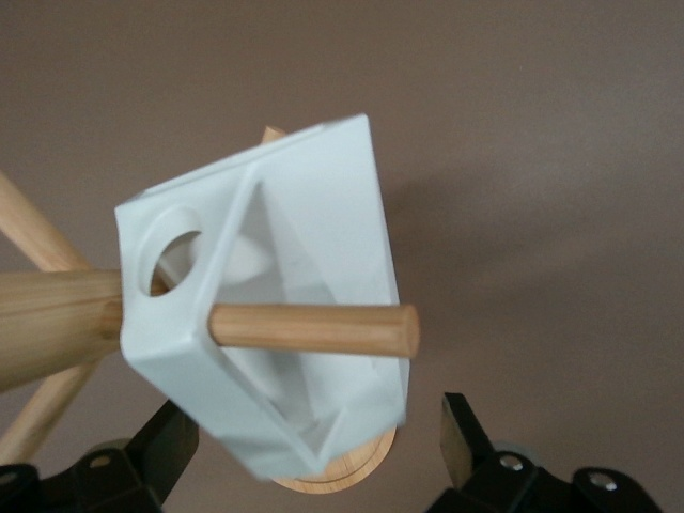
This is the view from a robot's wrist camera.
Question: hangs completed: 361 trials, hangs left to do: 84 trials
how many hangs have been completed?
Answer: 361 trials

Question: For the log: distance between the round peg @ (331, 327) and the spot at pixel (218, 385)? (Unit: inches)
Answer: about 1.4 inches

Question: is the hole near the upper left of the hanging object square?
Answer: no, it's round

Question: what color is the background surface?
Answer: a dull brown

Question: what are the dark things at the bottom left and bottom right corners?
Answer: they're the jaws of a gripper.

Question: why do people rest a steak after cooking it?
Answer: resting helps the meat hold onto its juices when you cut it.

